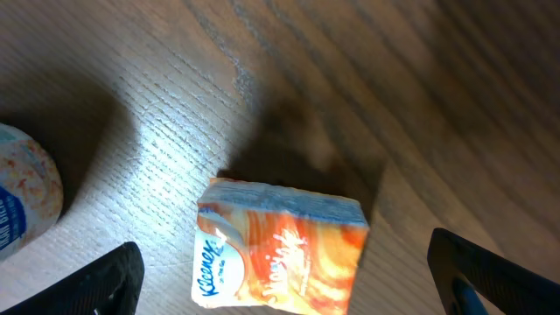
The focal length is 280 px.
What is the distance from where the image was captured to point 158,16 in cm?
12.2

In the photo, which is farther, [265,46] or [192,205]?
[192,205]

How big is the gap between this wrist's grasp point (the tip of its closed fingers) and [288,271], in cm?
2.9

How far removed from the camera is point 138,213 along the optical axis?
14.8cm

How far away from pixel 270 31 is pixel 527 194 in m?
0.150

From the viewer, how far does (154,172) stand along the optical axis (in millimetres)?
142

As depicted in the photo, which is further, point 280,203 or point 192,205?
point 192,205

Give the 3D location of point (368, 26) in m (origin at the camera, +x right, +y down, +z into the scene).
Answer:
(0.040, -0.056, 0.122)

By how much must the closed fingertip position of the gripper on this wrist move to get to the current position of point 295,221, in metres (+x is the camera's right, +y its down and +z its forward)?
(0.008, -0.008, 0.022)

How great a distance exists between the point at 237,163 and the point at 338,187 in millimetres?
52

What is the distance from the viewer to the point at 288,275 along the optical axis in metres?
0.120

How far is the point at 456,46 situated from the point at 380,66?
3.4 cm

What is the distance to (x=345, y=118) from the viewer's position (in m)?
0.133

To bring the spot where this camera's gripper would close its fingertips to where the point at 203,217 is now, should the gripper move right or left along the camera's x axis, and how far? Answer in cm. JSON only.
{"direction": "left", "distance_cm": 3.0}

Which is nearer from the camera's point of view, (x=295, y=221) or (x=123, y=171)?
(x=295, y=221)

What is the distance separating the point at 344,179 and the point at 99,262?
0.106 meters

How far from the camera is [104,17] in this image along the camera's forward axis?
0.123 meters

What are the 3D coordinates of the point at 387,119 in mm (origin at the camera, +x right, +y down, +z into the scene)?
(51, -17, 133)

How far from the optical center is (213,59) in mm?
127

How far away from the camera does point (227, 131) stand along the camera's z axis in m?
0.135

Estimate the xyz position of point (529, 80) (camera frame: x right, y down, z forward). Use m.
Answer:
(0.114, -0.035, 0.127)

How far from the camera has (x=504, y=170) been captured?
139 mm

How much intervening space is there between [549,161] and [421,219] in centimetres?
6.6

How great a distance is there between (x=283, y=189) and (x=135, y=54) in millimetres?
92

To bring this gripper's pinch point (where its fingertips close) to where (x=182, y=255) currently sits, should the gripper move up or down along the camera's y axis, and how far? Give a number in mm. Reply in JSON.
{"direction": "down", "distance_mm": 19}
